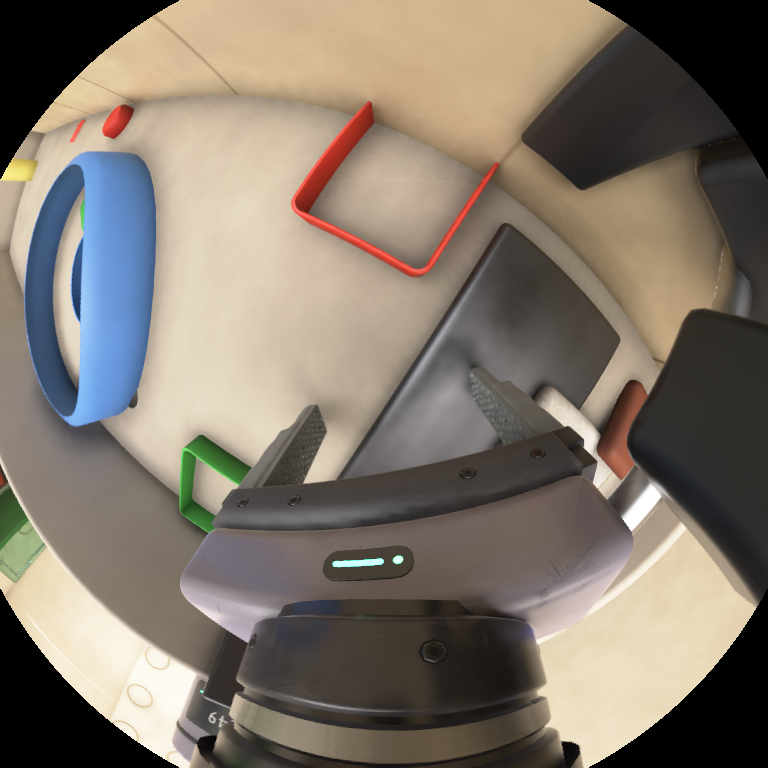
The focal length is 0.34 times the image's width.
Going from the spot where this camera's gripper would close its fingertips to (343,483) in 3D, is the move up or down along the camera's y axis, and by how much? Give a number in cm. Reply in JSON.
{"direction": "down", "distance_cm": 1.7}

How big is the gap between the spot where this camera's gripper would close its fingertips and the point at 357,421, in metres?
0.040

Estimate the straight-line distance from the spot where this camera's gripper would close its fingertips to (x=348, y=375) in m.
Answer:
0.041

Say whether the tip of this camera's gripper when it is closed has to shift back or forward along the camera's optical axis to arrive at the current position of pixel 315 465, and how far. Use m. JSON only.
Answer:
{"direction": "forward", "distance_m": 0.038}

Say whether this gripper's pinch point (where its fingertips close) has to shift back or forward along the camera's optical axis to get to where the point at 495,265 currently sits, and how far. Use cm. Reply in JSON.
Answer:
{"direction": "back", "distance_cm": 3.3}

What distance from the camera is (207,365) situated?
7.73 inches

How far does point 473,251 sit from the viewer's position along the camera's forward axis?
16.1cm

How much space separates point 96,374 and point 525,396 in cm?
34.2

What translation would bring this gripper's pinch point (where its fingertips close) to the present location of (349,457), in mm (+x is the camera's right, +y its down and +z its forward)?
(-38, 50, 33)

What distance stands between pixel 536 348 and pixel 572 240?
3.63 inches

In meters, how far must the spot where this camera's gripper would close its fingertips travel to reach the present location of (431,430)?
0.036

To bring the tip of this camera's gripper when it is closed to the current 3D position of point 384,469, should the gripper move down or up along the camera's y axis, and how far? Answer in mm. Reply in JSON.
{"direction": "down", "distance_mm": 56}

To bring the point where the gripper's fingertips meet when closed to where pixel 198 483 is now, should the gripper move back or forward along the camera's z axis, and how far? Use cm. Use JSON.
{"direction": "forward", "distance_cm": 6.0}

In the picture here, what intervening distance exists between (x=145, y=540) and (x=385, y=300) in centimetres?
37.1

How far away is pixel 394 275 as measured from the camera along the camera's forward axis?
170 millimetres

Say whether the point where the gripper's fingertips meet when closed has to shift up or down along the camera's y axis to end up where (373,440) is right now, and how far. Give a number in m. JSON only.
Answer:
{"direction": "down", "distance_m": 0.030}

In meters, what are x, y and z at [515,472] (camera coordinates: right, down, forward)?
(0.033, 0.023, 0.058)

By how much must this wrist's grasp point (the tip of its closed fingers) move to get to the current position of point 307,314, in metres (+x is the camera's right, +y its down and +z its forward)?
(-0.064, -0.064, -0.004)

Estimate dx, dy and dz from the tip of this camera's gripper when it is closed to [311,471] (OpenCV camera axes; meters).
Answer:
(-0.074, 0.067, 0.040)

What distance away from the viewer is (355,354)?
0.621 feet
